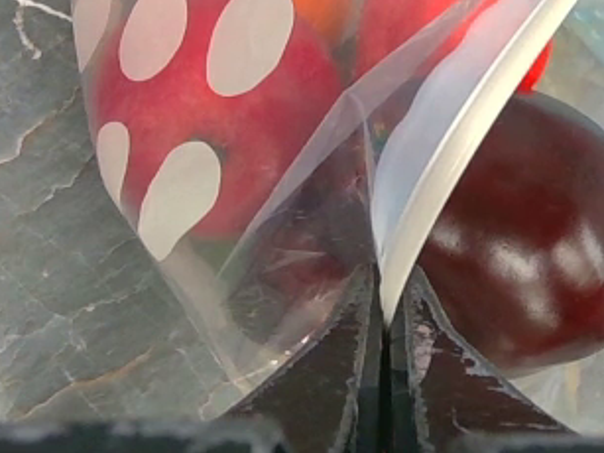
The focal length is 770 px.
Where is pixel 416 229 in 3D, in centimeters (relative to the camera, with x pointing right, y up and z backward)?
(1.8, 0.0, -12.0)

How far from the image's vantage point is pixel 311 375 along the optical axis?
94 mm

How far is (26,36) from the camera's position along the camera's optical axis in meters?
0.30

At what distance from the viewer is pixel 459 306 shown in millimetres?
173

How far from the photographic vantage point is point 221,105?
7.63 inches

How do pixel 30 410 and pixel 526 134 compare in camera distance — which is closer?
pixel 526 134

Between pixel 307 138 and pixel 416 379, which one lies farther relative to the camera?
pixel 307 138

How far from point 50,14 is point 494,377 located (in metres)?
0.26

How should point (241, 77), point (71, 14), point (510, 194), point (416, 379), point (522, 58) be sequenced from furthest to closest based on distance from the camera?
1. point (71, 14)
2. point (241, 77)
3. point (510, 194)
4. point (522, 58)
5. point (416, 379)

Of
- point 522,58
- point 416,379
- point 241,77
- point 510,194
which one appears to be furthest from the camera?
point 241,77

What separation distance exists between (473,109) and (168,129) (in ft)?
0.36

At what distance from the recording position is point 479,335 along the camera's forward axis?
17.5cm

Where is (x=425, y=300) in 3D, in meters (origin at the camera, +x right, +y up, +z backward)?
(0.020, -0.012, -0.122)

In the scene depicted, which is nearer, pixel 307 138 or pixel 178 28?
pixel 307 138

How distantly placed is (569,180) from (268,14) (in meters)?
0.08

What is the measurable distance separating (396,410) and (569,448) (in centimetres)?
5.4

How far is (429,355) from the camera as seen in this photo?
0.320 feet

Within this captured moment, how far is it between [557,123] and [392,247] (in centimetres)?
8.1

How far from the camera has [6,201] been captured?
0.30 metres

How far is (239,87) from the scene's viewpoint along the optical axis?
0.627ft

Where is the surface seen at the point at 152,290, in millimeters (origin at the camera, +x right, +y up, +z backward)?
(-60, -26, -328)

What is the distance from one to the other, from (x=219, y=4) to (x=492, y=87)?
4.32 inches

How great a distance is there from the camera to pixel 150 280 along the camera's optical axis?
0.33m
